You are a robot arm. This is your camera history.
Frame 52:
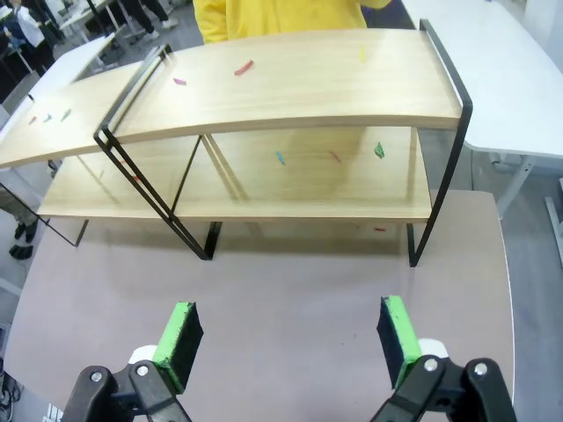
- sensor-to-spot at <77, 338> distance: 58.3 cm
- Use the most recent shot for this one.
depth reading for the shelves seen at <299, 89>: 32.0 cm
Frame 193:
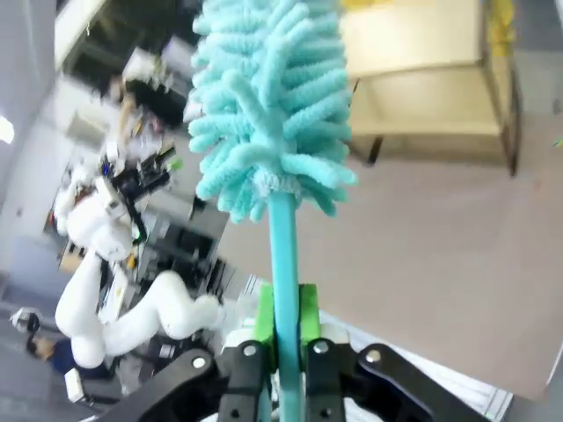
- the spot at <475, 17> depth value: 35.3 cm
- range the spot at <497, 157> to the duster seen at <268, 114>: 69.3 cm
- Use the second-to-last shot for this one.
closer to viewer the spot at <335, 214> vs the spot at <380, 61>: the spot at <380, 61>
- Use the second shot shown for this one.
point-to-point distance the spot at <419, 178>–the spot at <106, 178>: 75.4 cm
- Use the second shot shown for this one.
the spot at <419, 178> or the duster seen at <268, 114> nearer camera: the duster seen at <268, 114>
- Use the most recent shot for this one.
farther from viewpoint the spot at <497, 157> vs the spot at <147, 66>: the spot at <147, 66>
